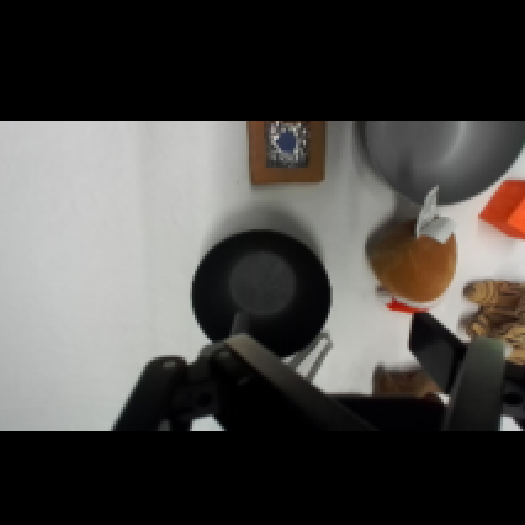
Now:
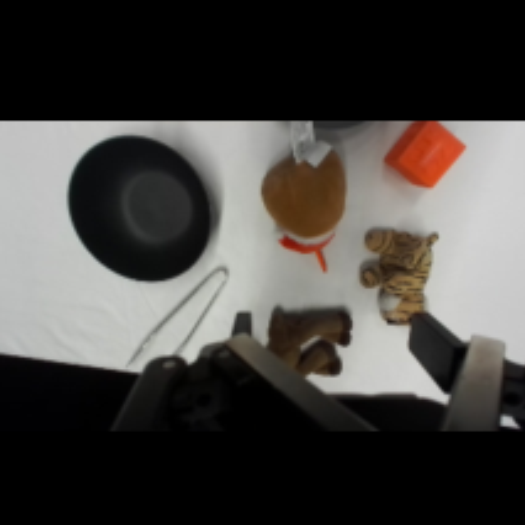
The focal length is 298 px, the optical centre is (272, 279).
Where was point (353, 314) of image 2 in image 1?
hidden
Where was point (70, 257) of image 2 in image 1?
[172, 340]
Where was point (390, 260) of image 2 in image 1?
[496, 310]
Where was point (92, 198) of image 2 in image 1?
[208, 287]
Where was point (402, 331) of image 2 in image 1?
hidden
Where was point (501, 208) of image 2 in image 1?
out of view
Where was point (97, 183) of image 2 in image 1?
[212, 273]
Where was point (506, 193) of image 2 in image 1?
out of view
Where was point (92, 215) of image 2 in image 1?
[208, 303]
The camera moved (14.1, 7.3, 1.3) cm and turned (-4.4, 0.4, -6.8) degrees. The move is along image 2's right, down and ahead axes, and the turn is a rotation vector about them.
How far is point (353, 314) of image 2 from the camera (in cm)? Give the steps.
In image 1: hidden, so can't triangulate
Estimated depth: about 46.4 cm
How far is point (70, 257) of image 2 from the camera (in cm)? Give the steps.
In image 1: (172, 340)
Lens distortion: small
With the camera's turn undone = (172, 340) rotated by (4.4, -0.4, 6.8) degrees = (166, 304)
Parallax in x = 166 - 70 = 96 px
Pixels from centre = 166 - 272 = -106 px
Depth = (focal length * move right - pixels from centre * move ahead) / parallax = (298 * 14.1 - (-106) * 1.3) / 96 = (4201.8 - (-137.8)) / 96 = 4339.6 / 96 = 45.2 cm
